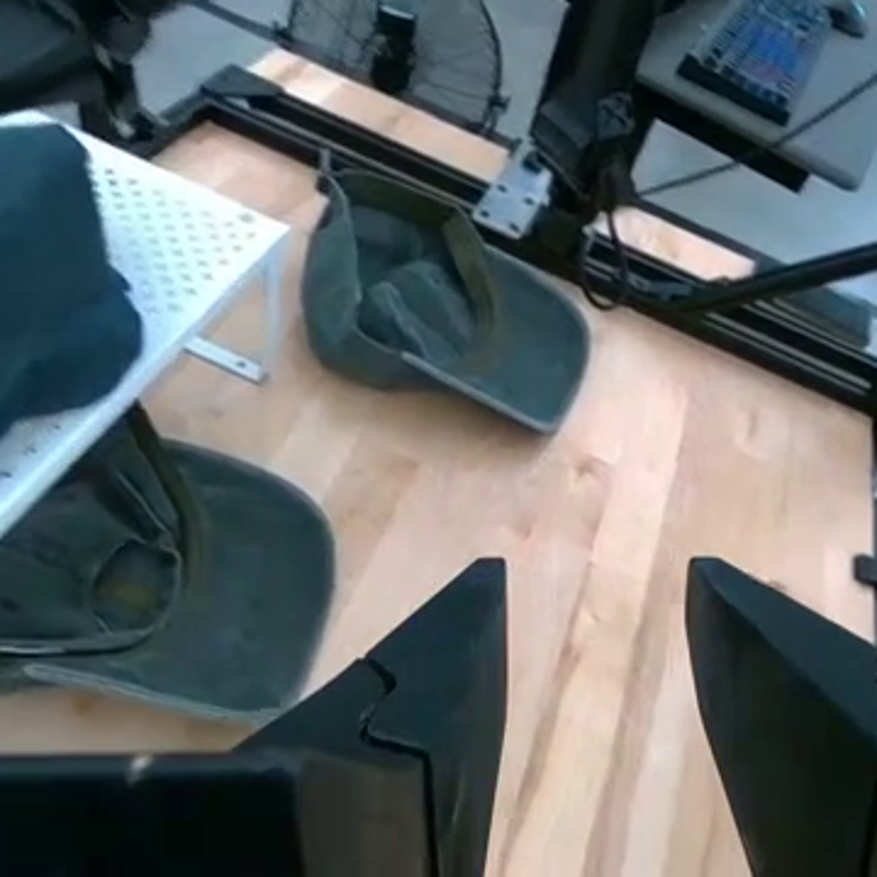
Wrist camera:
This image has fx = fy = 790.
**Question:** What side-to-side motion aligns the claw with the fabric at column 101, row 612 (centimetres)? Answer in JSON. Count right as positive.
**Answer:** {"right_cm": -24.6}

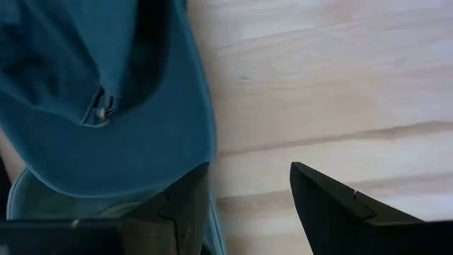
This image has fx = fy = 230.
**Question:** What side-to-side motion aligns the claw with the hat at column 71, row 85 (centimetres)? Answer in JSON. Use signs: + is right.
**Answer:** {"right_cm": -12.9}

